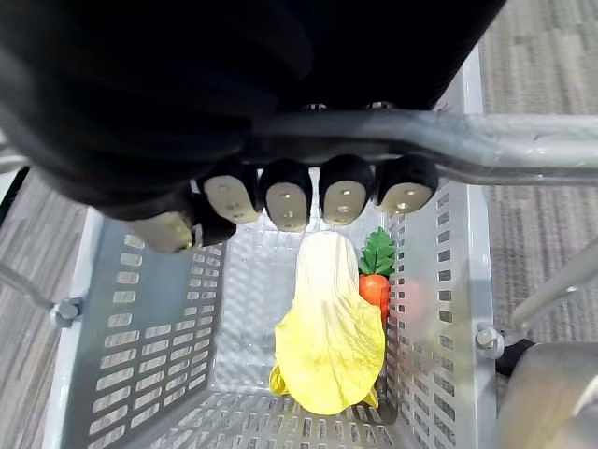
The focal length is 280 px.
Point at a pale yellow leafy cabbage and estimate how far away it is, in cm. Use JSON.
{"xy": [327, 340], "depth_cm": 27.9}
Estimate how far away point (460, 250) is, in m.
0.180
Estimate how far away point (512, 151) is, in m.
0.073
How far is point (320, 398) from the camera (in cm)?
26.7
